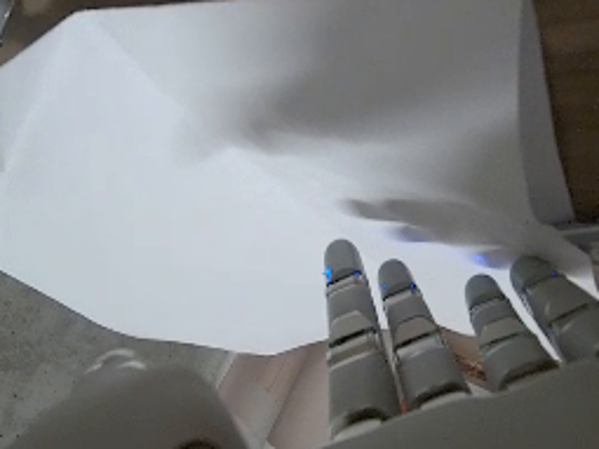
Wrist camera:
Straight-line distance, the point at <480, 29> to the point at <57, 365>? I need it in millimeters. 864 millimeters.
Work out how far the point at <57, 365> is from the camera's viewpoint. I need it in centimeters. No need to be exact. 83 centimeters.
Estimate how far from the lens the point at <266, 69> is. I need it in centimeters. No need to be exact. 15 centimeters.
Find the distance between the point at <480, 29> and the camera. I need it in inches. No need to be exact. 4 inches.
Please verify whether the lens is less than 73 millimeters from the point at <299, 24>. No.
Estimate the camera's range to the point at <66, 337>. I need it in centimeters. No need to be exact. 83 centimeters.
